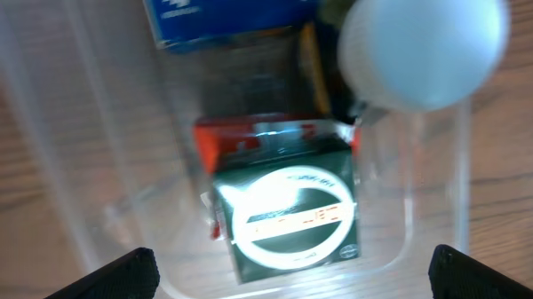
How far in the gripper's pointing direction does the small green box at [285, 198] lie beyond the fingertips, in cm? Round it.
5 cm
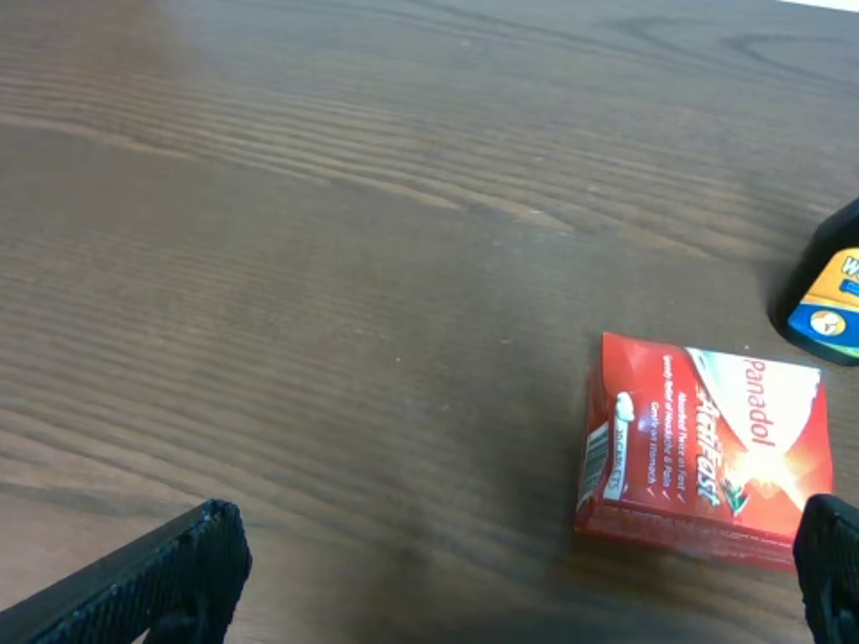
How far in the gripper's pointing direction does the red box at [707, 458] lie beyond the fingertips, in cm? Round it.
8 cm
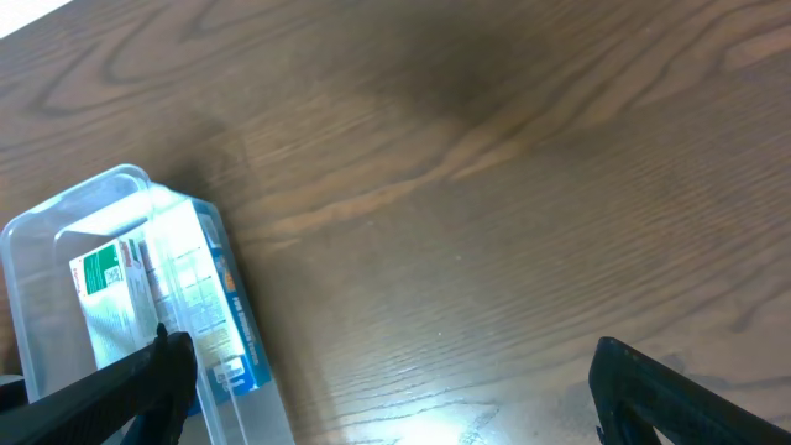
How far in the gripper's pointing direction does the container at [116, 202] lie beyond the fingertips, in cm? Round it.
21 cm
